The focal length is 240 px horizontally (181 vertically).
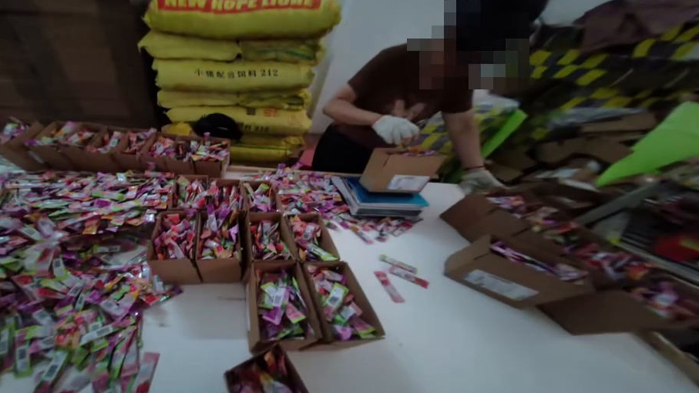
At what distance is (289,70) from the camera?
1377mm

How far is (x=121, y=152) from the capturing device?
2.225 ft

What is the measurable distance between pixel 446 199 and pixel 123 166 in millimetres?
1408

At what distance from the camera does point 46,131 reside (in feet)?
1.890

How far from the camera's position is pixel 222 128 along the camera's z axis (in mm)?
1172

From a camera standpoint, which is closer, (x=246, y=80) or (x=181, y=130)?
(x=181, y=130)

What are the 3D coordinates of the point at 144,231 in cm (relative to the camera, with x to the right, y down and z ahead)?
(-65.0, 15.3, 60.6)

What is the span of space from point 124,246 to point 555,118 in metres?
3.319

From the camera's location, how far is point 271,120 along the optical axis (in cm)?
155.3

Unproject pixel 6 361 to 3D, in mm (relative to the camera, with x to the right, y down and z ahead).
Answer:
(-654, 449, 231)

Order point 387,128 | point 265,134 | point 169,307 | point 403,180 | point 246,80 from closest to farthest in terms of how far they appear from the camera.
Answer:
point 169,307 < point 387,128 < point 403,180 < point 246,80 < point 265,134

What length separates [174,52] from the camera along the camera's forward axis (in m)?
1.063

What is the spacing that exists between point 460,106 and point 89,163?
4.752ft

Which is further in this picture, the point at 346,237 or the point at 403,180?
the point at 403,180

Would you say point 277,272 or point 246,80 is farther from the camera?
point 246,80

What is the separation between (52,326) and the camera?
30.3cm

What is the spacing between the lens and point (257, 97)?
1.434 metres

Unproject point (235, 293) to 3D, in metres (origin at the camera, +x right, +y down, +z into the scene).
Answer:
(-0.287, 0.349, 0.574)

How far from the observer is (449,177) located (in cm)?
315.0

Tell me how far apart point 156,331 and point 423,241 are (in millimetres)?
964

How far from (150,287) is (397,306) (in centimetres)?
68.8

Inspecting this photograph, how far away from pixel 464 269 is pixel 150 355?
92.3 centimetres

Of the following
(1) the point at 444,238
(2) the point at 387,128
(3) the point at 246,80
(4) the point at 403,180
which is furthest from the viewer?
(3) the point at 246,80
